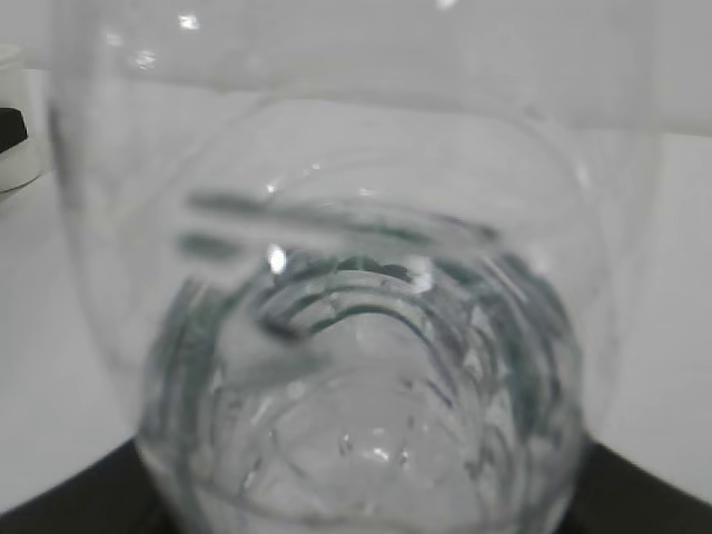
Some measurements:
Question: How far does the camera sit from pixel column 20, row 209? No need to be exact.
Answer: Approximately 33 cm.

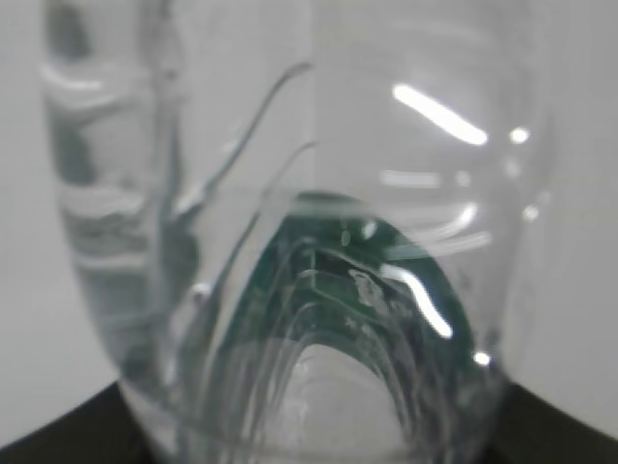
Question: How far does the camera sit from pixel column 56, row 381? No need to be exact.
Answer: Approximately 30 cm.

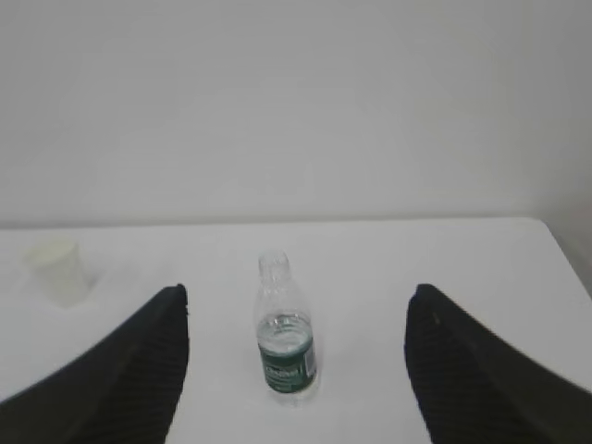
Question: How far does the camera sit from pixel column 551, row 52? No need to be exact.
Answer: Approximately 56 cm.

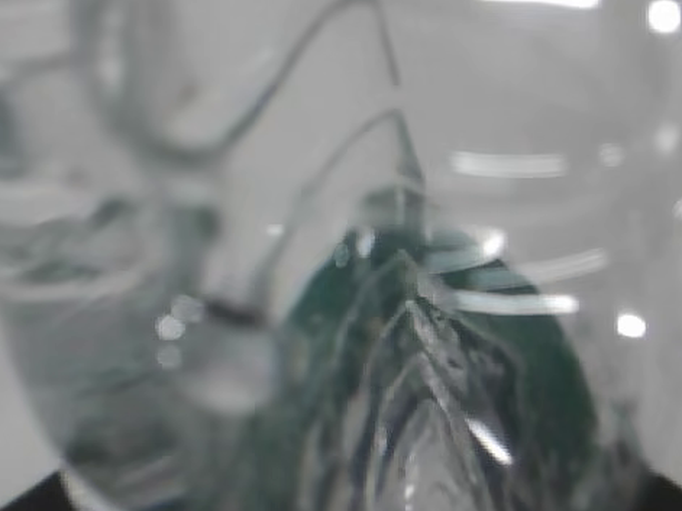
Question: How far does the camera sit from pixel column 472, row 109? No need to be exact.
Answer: Approximately 27 cm.

